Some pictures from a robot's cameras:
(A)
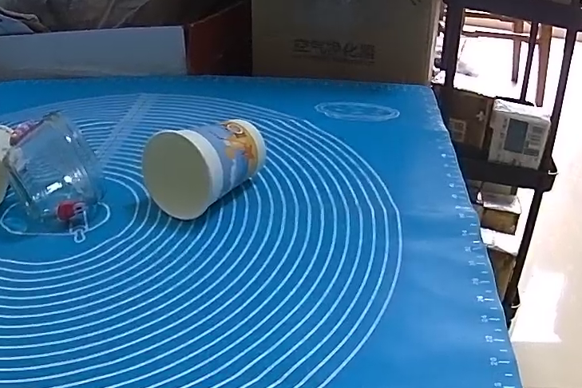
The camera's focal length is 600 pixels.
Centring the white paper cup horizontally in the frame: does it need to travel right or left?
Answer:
right
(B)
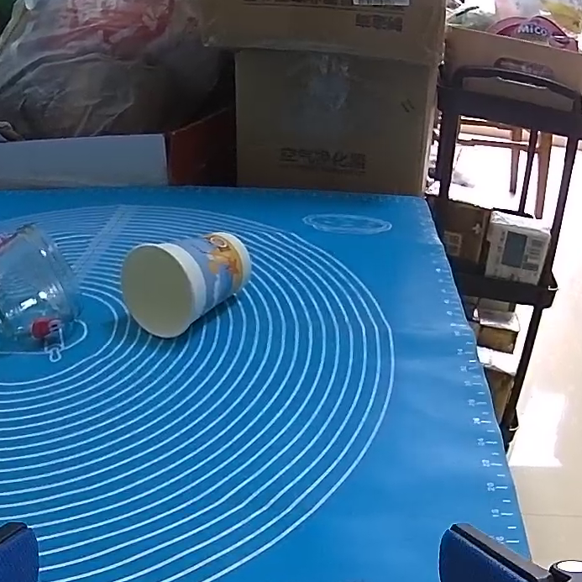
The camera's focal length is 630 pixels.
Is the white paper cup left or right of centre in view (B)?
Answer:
left
